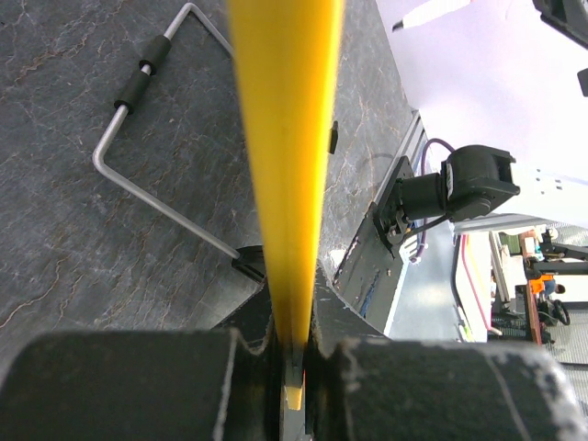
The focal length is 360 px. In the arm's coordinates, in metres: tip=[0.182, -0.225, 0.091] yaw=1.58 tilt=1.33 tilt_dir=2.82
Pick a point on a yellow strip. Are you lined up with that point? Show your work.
Yellow strip: pixel (285, 40)
Where the gripper would land if lowered vertically: (164, 285)
Gap right in the picture ≈ -0.095 m (measured in the arm's xy plane; from this camera angle, the point appears right of the landing spot)
Gap up in the picture ≈ 0.002 m
Picture right, in the arm's axes = (cos(yaw), sin(yaw)) = (cos(1.58), sin(1.58)) = (-0.009, 1.000)
Picture up, in the arm's axes = (-sin(yaw), cos(yaw)) = (-1.000, -0.009)
Move = gap right · picture right + gap up · picture up = -0.095 · (-0.009, 1.000) + 0.002 · (-1.000, -0.009) = (-0.001, -0.095) m
New position = tip + move = (0.182, -0.225) + (-0.001, -0.095) = (0.181, -0.320) m
Distance to move = √((-0.001)² + (-0.095)²) = 0.095 m
Lined up (within 0.02 m)? 0.095 ≥ 0.02, so no
